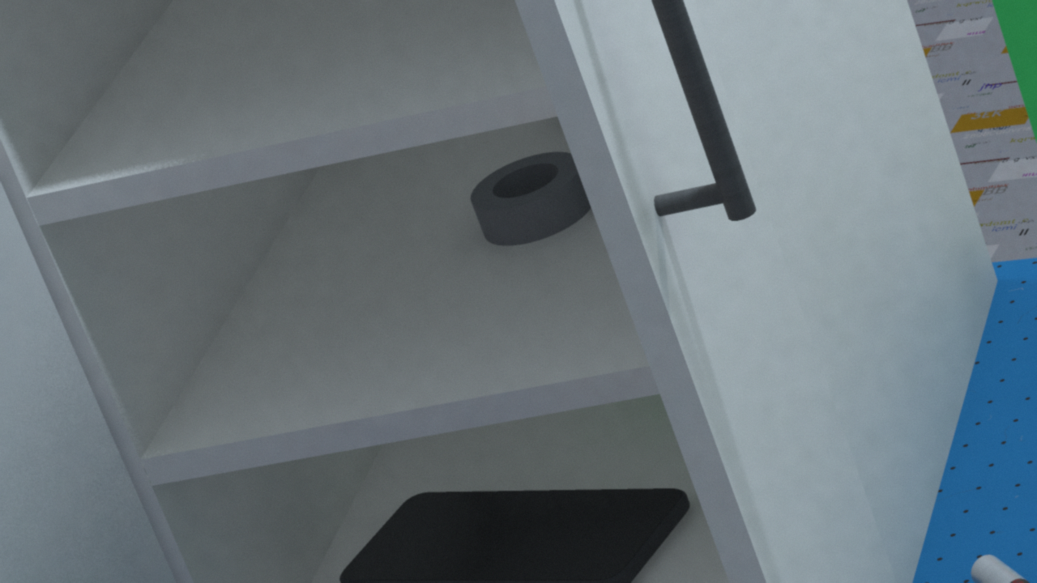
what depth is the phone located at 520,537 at I'd estimate 1.80m.
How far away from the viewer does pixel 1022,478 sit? That's 1.74m.
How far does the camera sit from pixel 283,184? I'd say 1.90m.
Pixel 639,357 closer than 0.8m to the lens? No
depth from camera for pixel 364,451 The depth is 1.94m.
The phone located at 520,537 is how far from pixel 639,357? It's about 0.19m.
